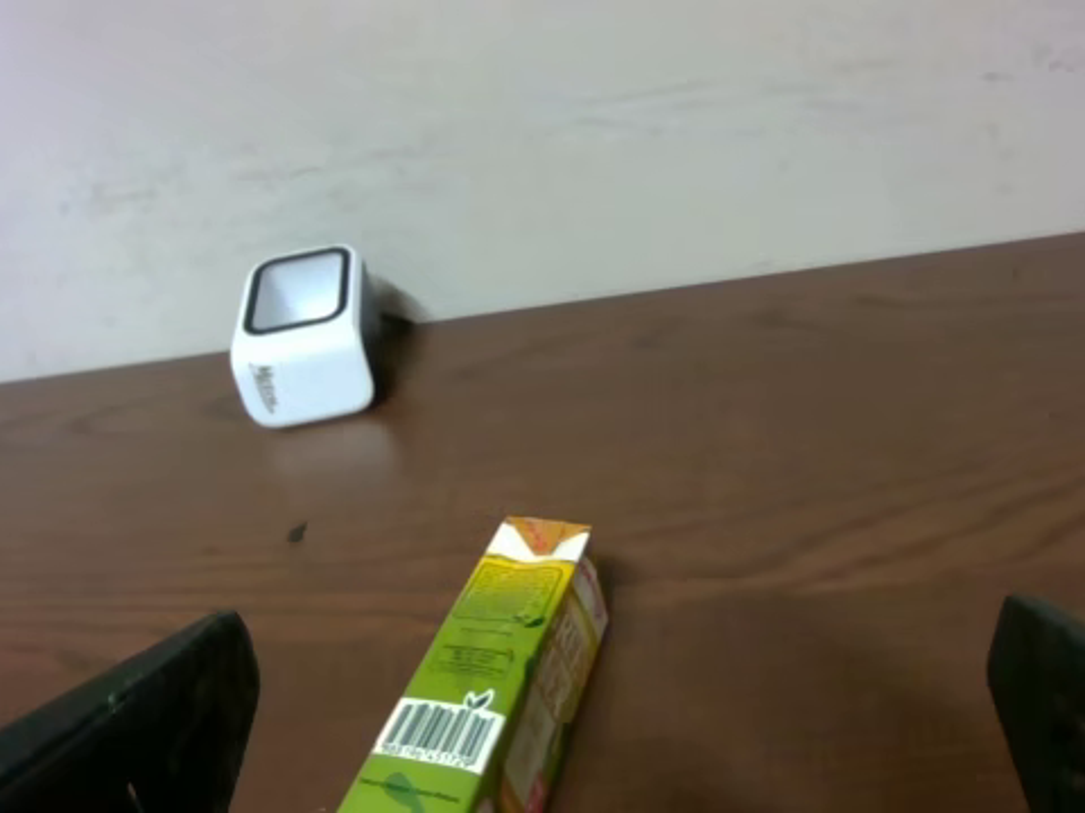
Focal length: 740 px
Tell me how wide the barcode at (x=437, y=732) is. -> 2 centimetres
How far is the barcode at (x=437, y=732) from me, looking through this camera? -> 22 centimetres
